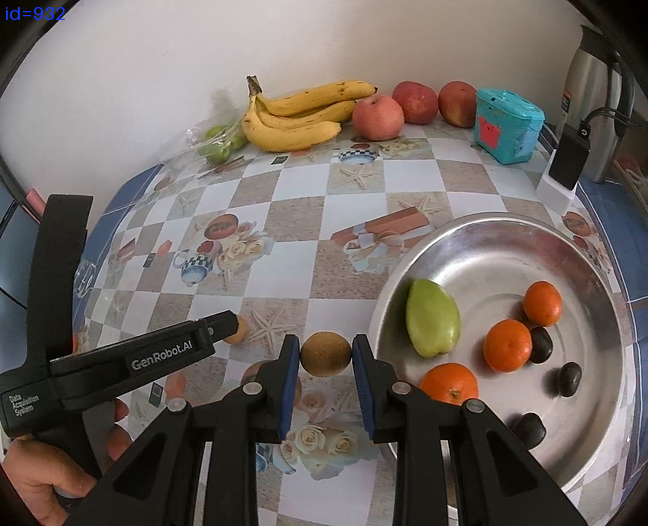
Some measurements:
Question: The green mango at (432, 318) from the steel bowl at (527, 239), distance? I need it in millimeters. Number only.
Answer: 126

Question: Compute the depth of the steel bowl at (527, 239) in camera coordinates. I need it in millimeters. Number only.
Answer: 161

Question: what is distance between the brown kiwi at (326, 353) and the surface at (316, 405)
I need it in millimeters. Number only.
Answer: 74

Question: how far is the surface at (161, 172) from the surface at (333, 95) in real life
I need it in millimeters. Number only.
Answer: 440

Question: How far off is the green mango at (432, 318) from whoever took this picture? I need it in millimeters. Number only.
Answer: 142

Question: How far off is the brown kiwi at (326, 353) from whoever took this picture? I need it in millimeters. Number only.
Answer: 116

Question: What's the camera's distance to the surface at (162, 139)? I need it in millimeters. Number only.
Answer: 458

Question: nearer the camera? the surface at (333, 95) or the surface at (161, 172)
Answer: surface at (333, 95)

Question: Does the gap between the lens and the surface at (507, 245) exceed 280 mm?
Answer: nope

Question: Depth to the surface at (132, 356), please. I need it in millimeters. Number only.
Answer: 74

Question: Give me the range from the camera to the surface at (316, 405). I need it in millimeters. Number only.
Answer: 163

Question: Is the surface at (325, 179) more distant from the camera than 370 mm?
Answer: nope

